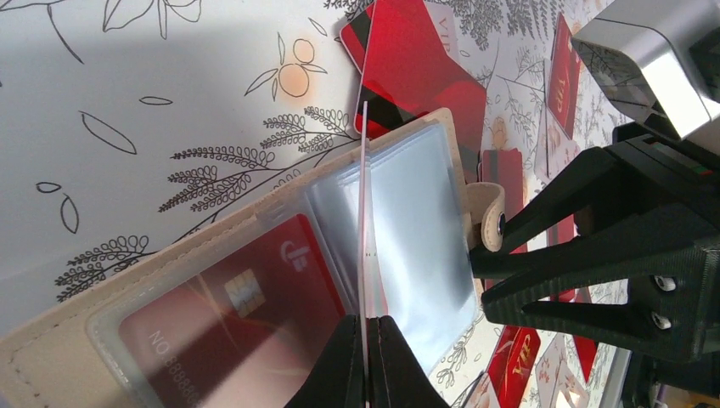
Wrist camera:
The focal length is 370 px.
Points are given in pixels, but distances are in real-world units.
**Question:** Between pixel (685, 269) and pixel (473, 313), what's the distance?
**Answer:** about 8.2 cm

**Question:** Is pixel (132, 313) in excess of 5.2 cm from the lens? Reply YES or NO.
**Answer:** YES

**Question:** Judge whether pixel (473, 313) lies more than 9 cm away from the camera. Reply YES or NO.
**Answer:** YES

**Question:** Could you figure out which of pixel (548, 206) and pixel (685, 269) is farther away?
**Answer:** pixel (548, 206)

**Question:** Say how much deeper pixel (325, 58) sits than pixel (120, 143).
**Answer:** about 4.1 cm

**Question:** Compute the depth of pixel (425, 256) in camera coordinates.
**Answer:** about 14.6 cm

